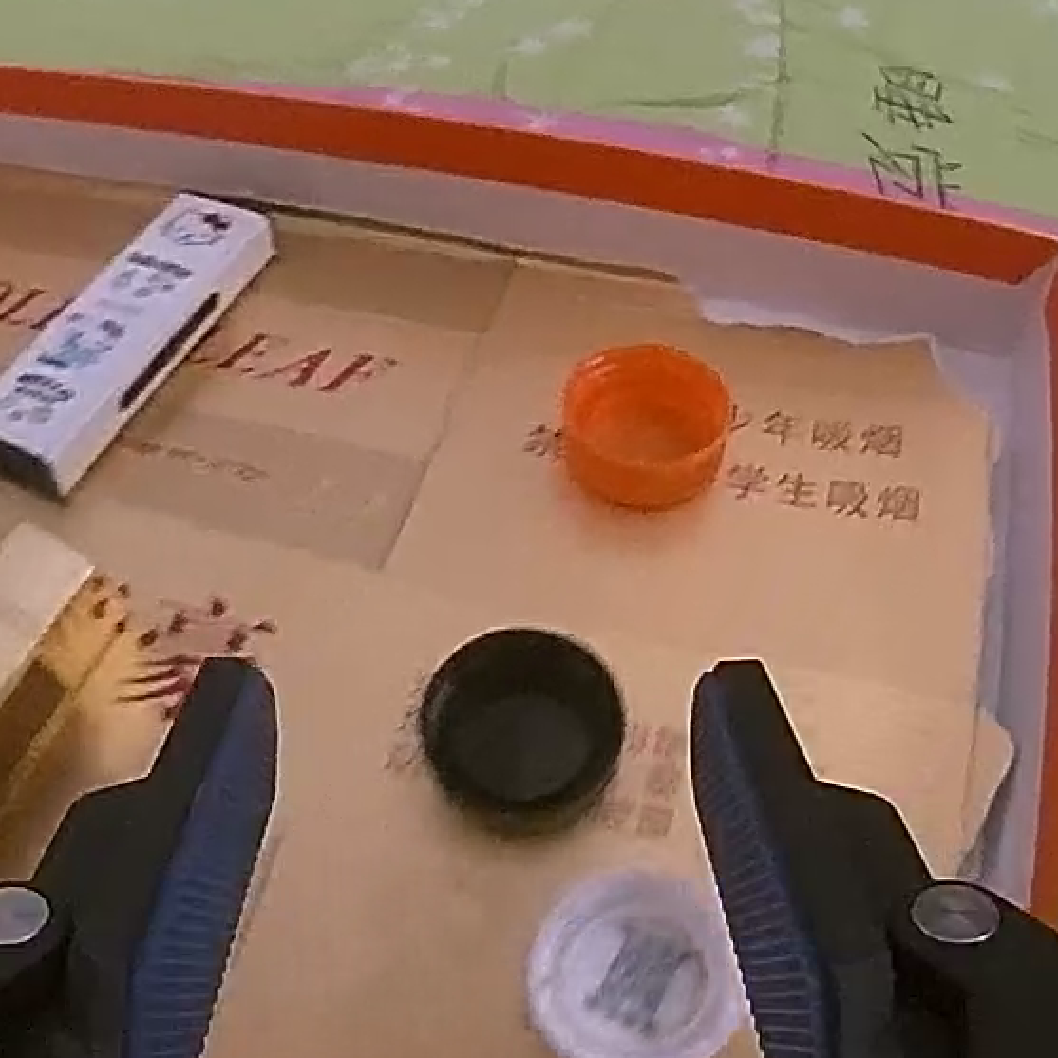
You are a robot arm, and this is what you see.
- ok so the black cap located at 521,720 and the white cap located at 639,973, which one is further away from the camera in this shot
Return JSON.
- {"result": "black cap"}
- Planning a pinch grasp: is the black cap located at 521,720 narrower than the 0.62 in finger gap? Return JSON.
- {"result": false}
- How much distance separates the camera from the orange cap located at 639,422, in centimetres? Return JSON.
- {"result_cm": 21.6}
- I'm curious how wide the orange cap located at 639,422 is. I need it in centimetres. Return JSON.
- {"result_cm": 3.1}
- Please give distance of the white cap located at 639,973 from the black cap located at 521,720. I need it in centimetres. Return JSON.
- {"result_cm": 4.2}
